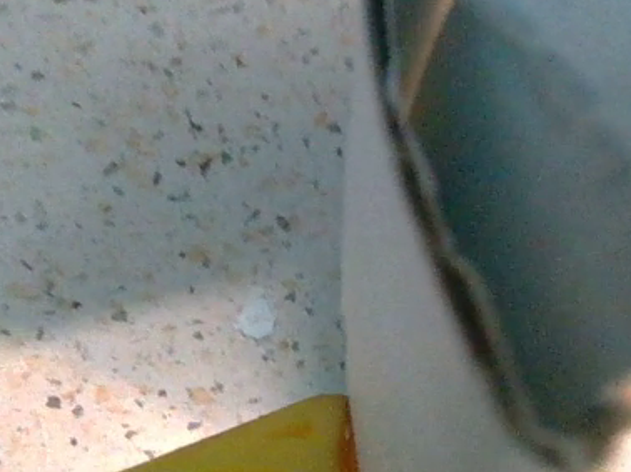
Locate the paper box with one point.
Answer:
(630, 79)

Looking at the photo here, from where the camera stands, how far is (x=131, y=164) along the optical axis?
0.397 ft

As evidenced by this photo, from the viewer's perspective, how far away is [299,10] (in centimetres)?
12.2

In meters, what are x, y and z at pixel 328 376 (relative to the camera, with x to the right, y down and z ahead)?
(0.003, 0.029, 0.138)

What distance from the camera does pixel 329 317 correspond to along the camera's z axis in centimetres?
13.5

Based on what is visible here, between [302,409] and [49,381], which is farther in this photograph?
[49,381]

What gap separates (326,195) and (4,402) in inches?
2.78

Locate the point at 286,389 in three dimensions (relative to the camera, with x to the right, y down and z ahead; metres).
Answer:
(-0.006, 0.031, 0.136)

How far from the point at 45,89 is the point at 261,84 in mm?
38

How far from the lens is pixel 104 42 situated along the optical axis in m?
0.116

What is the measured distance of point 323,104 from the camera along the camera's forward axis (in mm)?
126

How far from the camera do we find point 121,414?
0.424ft

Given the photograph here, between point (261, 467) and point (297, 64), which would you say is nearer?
point (261, 467)

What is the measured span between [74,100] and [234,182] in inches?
1.25

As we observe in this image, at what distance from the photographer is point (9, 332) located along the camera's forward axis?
0.122 m

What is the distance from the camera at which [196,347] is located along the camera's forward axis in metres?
0.130

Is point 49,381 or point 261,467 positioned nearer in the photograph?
point 261,467
